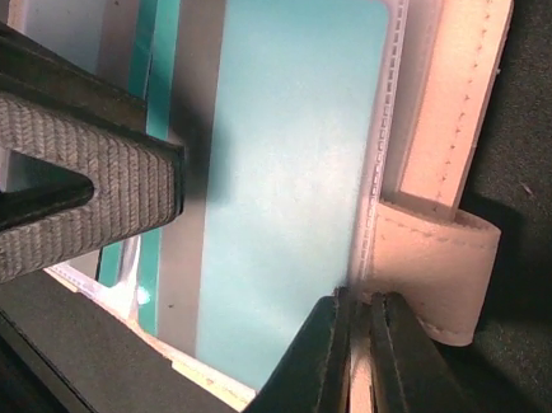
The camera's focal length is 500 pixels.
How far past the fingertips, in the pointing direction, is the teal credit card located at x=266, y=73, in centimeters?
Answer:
2.1 centimeters.
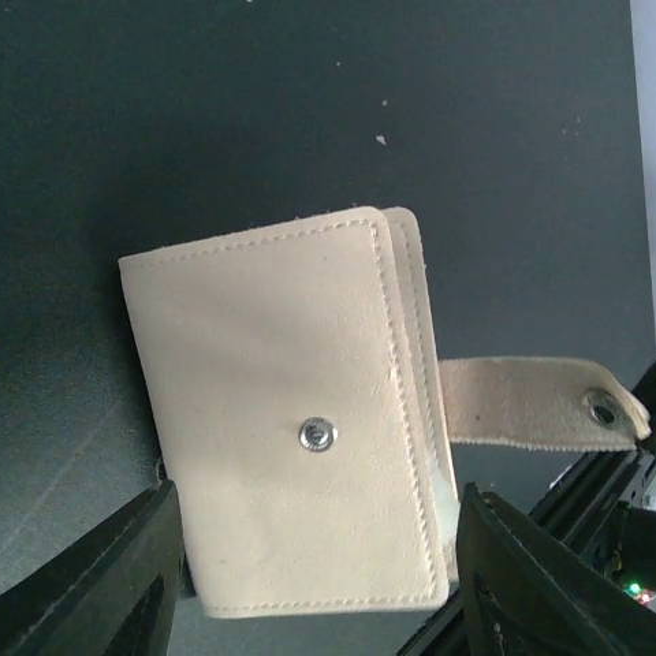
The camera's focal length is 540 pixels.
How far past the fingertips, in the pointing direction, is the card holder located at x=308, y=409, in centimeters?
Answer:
3.8 centimeters.
